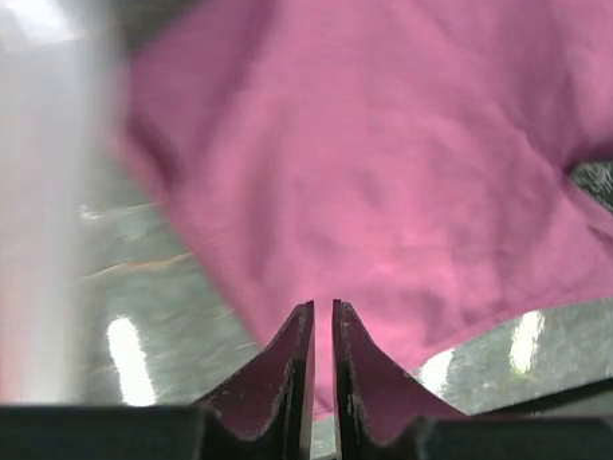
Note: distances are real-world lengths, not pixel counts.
Distance (pixel (82, 124), pixel (488, 338)): 271 mm
direct distance pixel (112, 161)–pixel (491, 195): 184 mm
camera range to pixel (82, 124): 199 mm
pixel (488, 338) z distance from camera: 339 mm
depth at pixel (491, 195): 272 mm
distance camera to pixel (215, 8): 191 mm
range to pixel (601, 43): 243 mm
